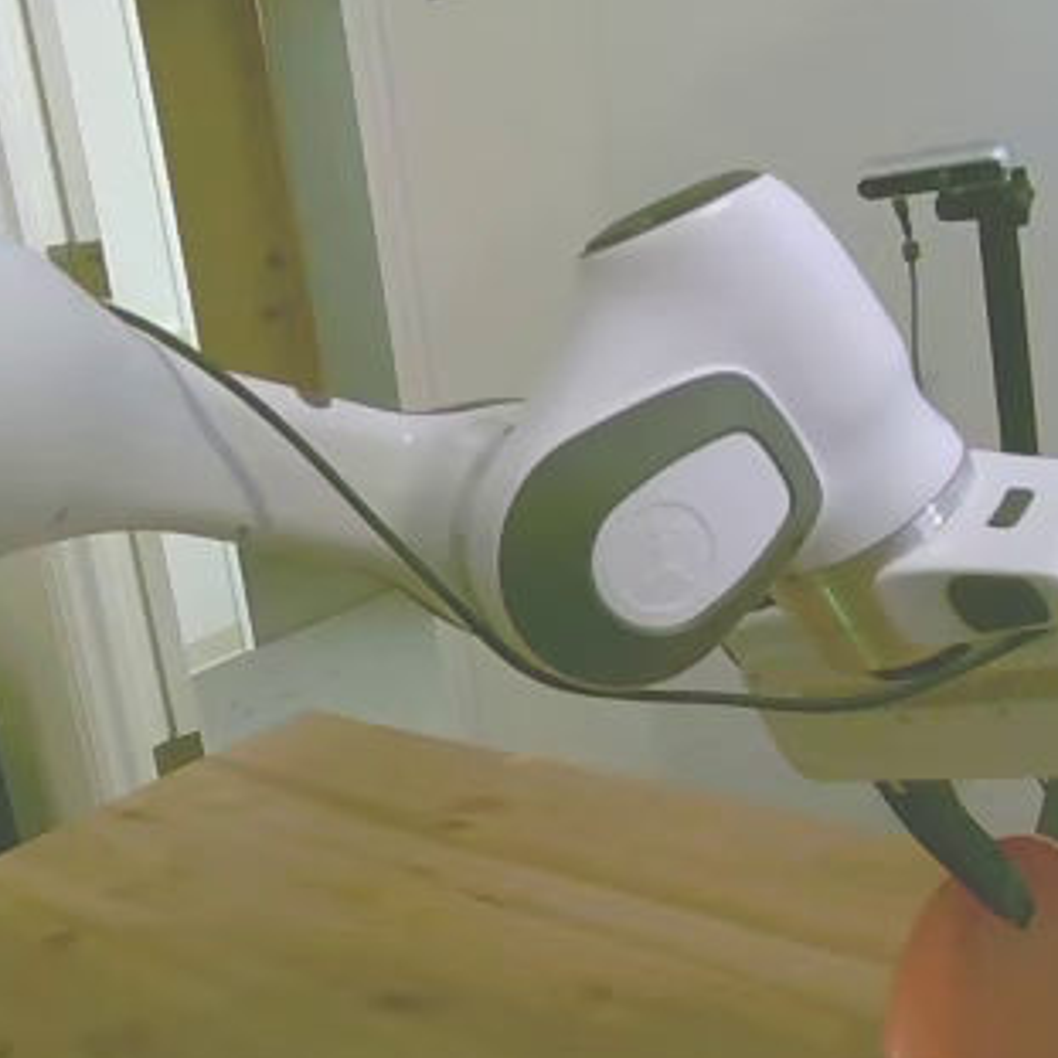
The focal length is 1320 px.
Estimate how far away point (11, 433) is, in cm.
35.9
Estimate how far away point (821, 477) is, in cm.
43.3
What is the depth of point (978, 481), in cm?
45.5
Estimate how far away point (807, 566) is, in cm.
45.5
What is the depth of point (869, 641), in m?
0.461
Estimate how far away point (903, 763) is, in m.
0.531
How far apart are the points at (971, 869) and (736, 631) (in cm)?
14.1
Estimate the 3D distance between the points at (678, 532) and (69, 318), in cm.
18.9
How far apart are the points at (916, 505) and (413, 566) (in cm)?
18.3
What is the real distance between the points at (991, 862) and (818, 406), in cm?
24.7
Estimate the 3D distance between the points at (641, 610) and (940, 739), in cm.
17.4
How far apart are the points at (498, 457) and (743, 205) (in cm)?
11.1
